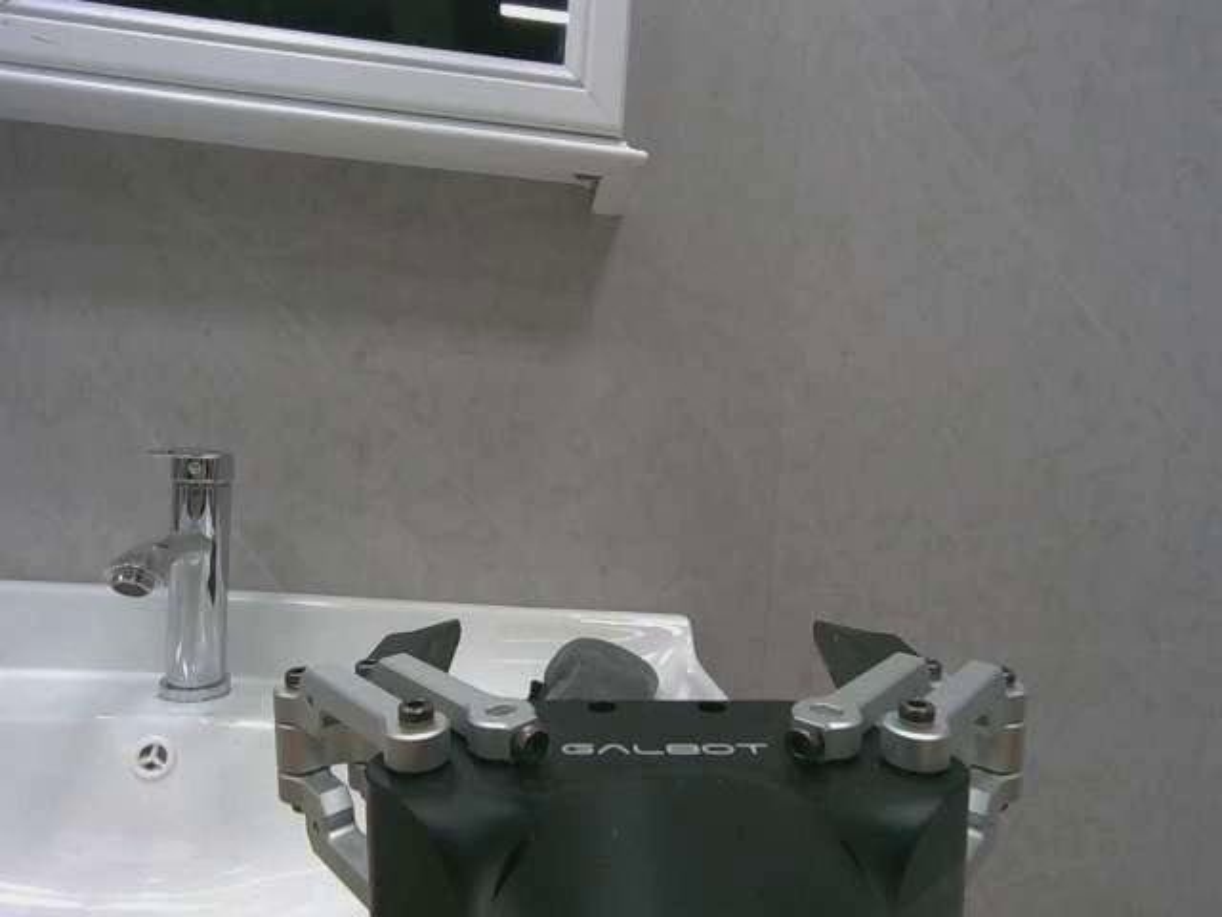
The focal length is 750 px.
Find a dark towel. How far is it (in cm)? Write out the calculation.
Position in the image: (596, 669)
Opposite edges: (544, 670), (653, 668)
Apparent size = √((653 - 544)² + (670 - 668)²) = 109 px
True size ≈ 8.3 cm
Distance = focal length · true size / apparent size = 750 · 8.3 / 109 = 57.1 cm
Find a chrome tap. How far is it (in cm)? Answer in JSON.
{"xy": [193, 575], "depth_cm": 56.3}
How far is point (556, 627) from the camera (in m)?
0.661
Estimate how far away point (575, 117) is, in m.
0.568
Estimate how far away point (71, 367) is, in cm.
63.2
